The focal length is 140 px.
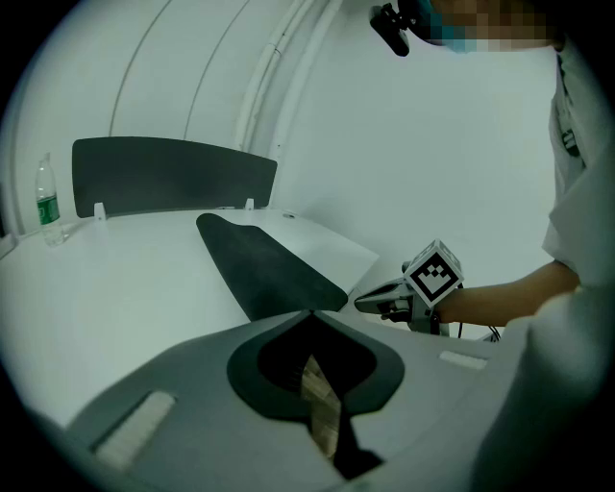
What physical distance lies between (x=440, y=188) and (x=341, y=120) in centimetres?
59.3

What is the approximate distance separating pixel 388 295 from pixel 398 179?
560 millimetres

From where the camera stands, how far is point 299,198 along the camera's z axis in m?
0.875

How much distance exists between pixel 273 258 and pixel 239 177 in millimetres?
428

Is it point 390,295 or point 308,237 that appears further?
point 308,237

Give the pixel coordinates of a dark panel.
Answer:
[174,172]

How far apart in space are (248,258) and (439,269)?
299 millimetres

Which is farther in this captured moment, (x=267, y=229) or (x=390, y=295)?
(x=267, y=229)

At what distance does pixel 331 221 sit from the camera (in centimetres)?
77.8

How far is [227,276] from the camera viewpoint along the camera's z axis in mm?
220

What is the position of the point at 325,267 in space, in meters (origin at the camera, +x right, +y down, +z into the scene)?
(0.044, 0.068, 0.397)

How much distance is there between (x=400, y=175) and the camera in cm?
54.3

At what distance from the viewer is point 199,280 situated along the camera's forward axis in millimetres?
223

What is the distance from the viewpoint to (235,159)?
19.45 inches

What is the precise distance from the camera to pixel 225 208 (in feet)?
1.890

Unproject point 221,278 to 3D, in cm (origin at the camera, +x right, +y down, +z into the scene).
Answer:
(-16.7, 6.7, 24.8)

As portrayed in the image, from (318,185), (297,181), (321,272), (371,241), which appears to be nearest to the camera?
(321,272)

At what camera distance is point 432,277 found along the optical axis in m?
0.158
